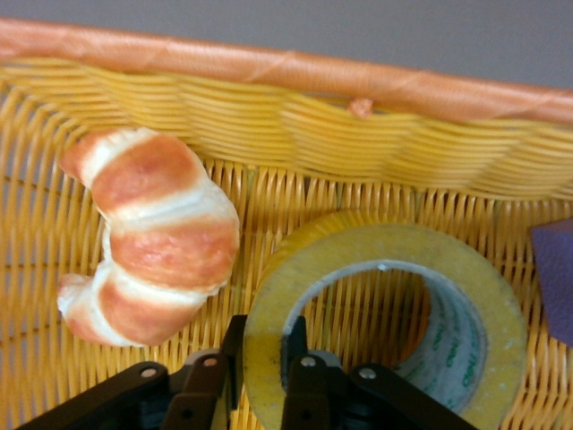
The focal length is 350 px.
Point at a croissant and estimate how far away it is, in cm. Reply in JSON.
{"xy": [148, 237], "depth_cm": 13.5}
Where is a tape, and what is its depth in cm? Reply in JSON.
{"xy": [385, 313], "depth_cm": 18.9}
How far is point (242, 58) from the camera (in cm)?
11.7
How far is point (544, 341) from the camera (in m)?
0.19
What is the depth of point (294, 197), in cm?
18.4
